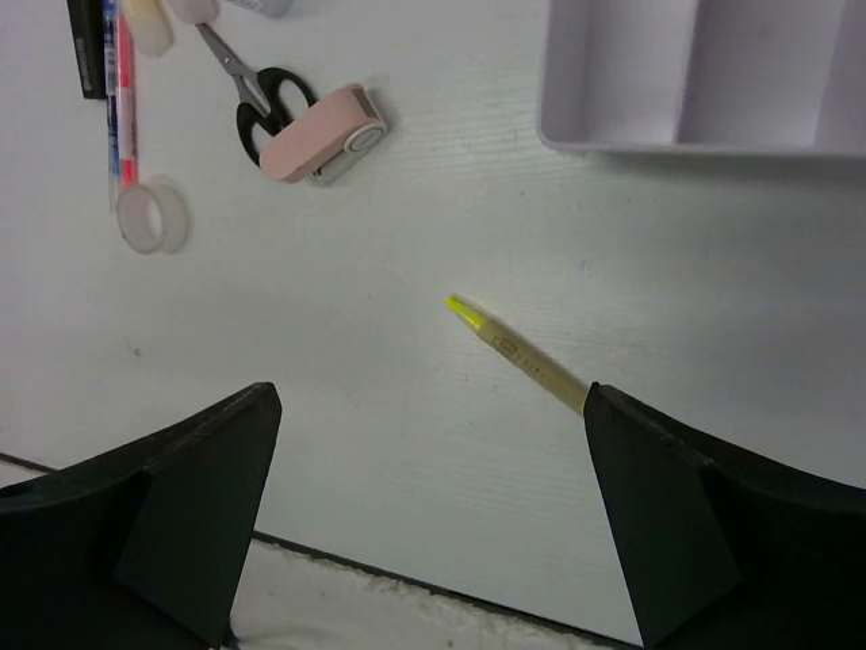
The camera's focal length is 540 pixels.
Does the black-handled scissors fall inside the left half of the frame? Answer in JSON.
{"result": "yes"}
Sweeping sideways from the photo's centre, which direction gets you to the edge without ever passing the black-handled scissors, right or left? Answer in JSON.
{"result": "right"}
